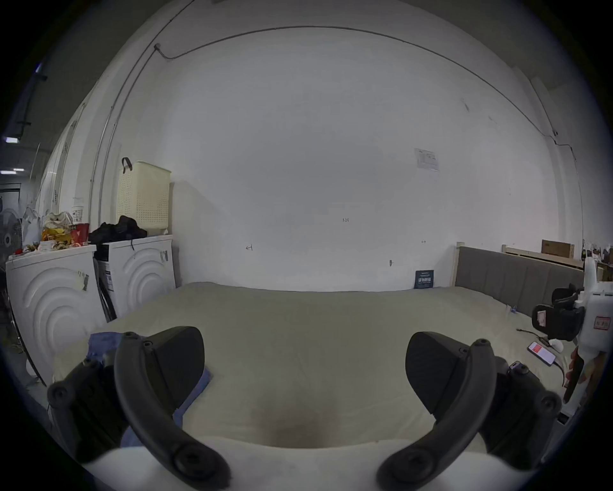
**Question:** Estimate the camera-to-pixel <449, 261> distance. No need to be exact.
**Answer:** 1157 mm

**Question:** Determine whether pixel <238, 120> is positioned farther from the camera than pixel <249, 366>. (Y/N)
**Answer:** Y

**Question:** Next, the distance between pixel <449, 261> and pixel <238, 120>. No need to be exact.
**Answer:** 1994 mm

